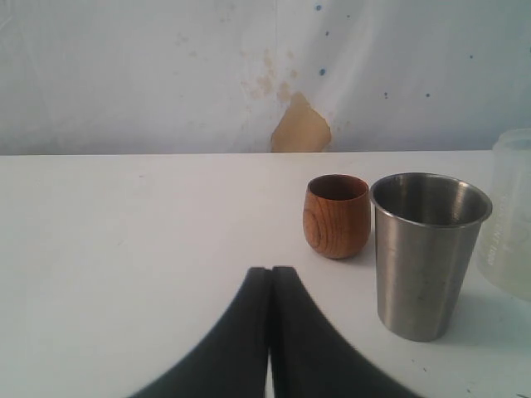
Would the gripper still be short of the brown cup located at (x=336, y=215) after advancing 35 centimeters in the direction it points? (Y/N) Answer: N.
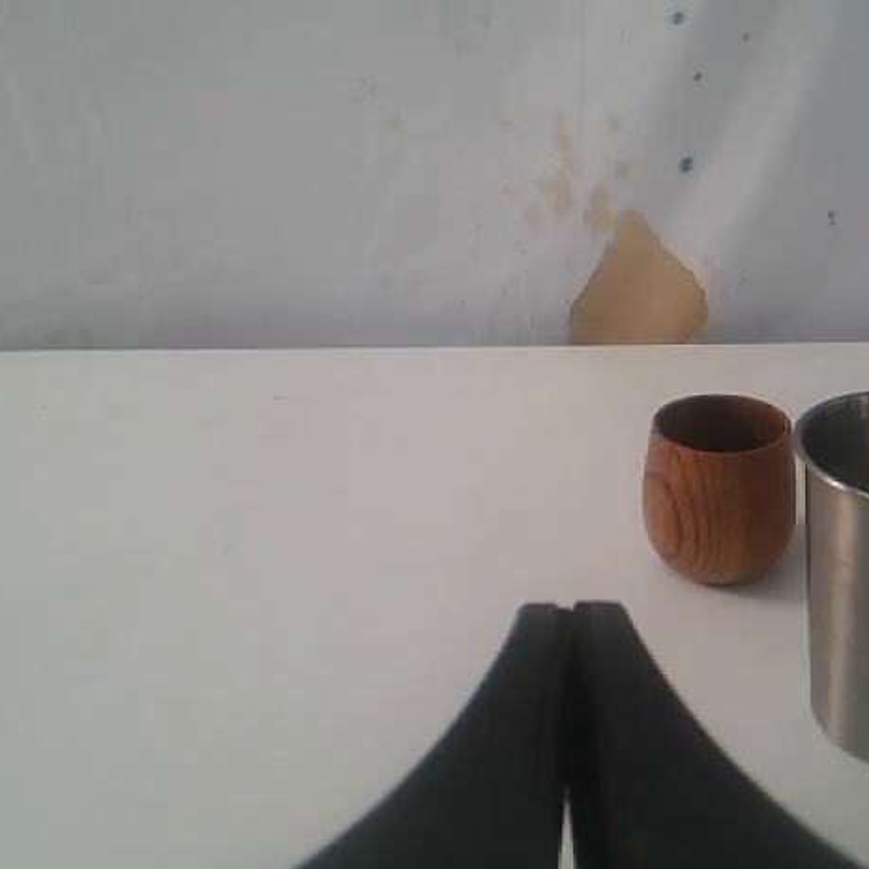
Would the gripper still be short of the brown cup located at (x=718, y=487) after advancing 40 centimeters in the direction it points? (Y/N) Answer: N.
